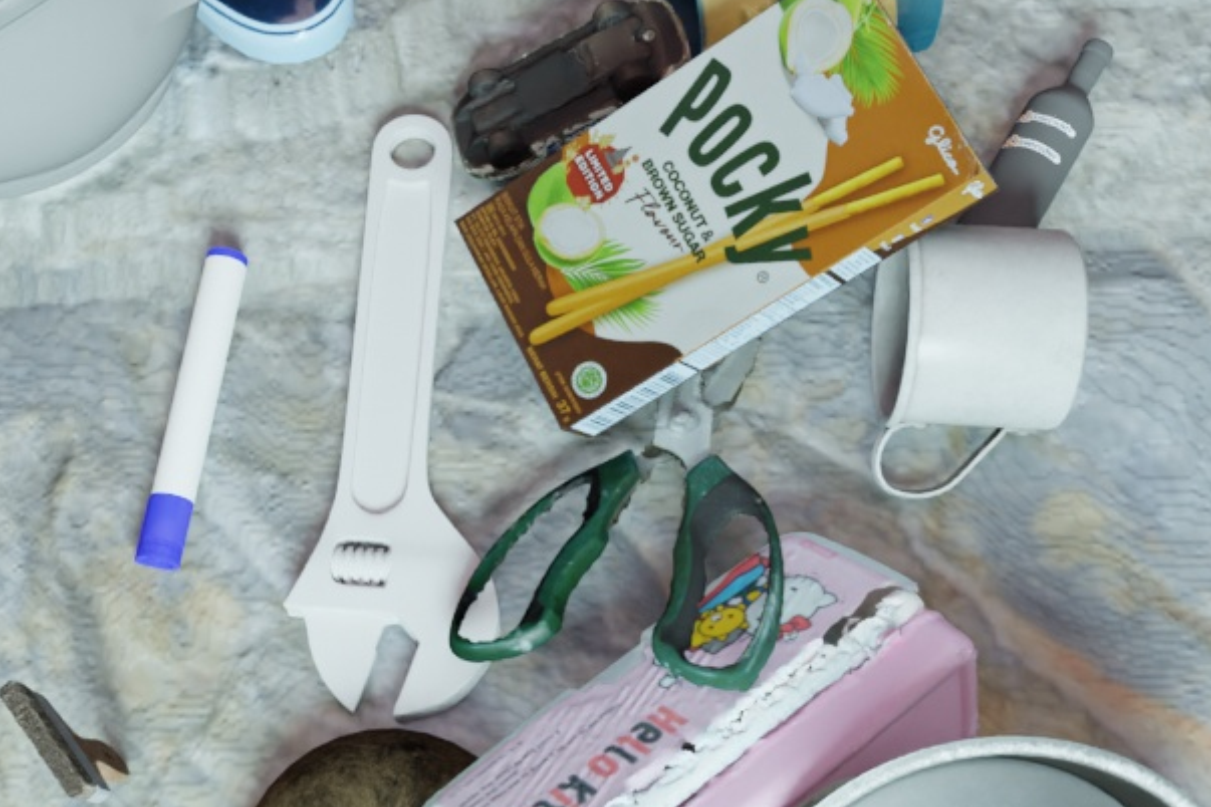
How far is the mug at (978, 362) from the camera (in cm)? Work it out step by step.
Edges: (949, 225), (947, 492)
True size ≈ 10.7 cm
Size in pixels = √((949 − 947)² + (492 − 225)²) = 267 px
Focal length ≈ 1840 px
Distance from the camera = focal length × true size ÷ size in pixels = 1840 × 10.7 ÷ 267 = 73.7 cm
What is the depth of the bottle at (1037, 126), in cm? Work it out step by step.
Edges: (1101, 39), (996, 226)
True size ≈ 9.2 cm
Size in pixels = √((1101 − 996)² + (226 − 39)²) = 214 px
Distance from the camera = focal length × true size ÷ size in pixels = 1840 × 9.2 ÷ 214 = 79.1 cm
